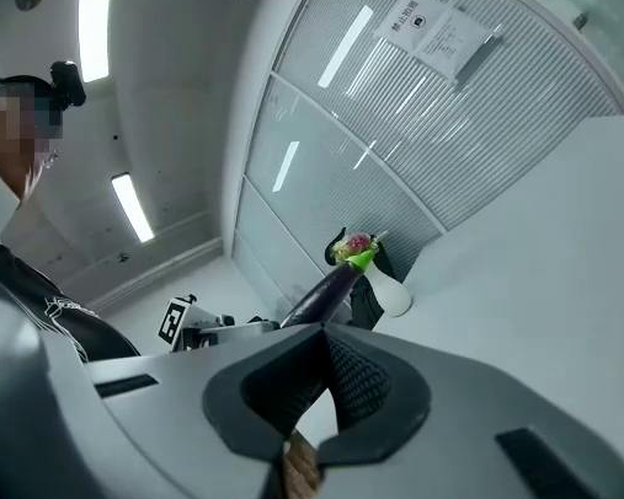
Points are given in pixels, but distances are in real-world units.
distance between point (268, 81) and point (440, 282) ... 1758 mm.
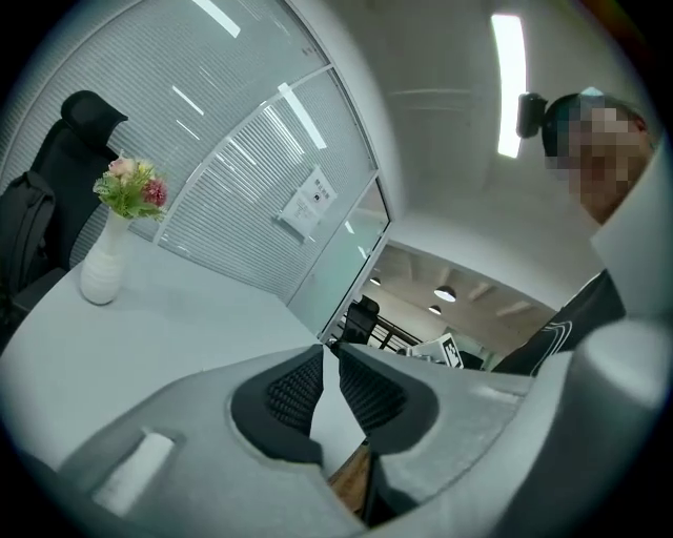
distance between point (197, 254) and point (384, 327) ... 2111 mm.
